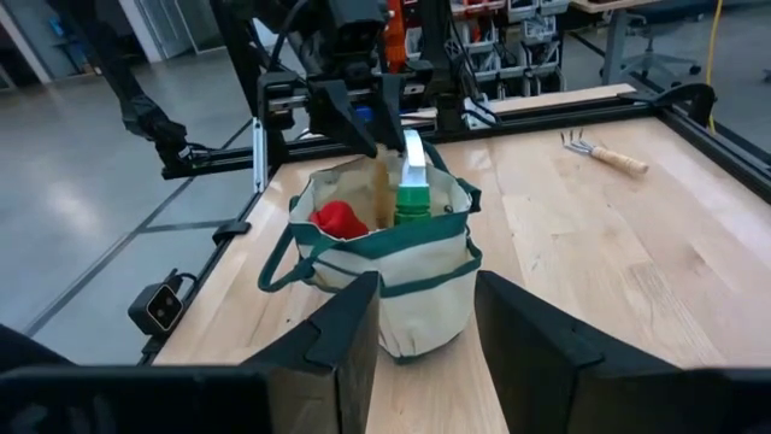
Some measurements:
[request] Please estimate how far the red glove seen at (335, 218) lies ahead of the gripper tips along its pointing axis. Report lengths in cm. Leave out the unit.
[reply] 23.7
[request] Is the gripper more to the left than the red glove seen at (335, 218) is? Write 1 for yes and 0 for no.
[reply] 0
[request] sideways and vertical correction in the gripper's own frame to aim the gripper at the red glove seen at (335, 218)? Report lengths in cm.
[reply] 5.8 left, 6.9 down
